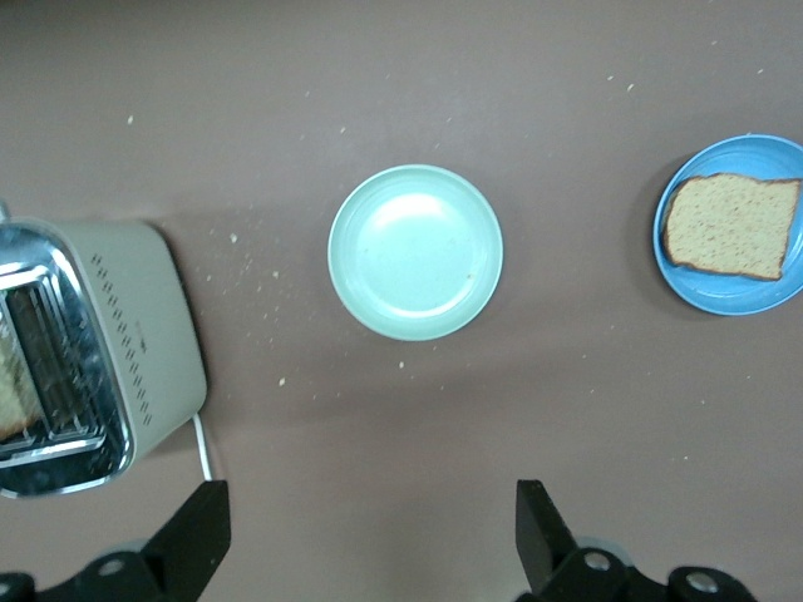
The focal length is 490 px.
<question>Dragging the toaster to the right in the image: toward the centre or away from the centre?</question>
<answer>toward the centre</answer>
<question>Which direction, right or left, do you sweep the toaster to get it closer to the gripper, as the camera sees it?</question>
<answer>right</answer>
